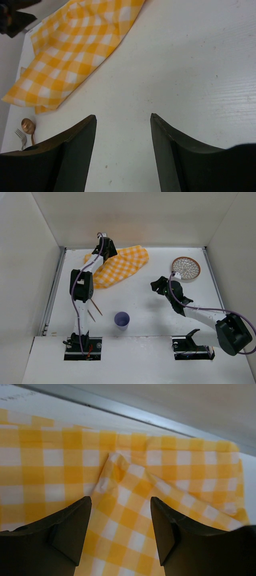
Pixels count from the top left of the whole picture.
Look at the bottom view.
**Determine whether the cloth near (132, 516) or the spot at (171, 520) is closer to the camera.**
spot at (171, 520)

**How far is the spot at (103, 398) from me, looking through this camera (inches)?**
9.8

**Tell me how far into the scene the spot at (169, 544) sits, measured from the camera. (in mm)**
86

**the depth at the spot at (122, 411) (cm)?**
25.9

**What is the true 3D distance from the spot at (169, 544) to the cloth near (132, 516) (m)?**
0.149

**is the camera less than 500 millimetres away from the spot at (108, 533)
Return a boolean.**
True

